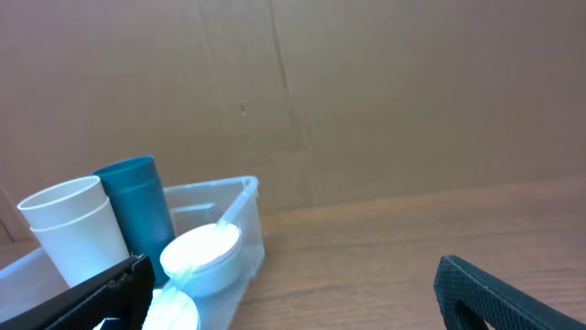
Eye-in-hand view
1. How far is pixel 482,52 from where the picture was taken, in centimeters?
About 50.9 centimeters
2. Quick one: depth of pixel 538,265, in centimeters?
About 35.9 centimeters
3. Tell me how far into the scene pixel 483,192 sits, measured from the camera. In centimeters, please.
About 55.0 centimeters
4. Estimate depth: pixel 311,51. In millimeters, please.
About 549 millimeters
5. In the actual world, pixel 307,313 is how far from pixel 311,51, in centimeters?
About 43.4 centimeters
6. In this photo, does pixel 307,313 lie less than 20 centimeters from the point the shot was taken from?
No
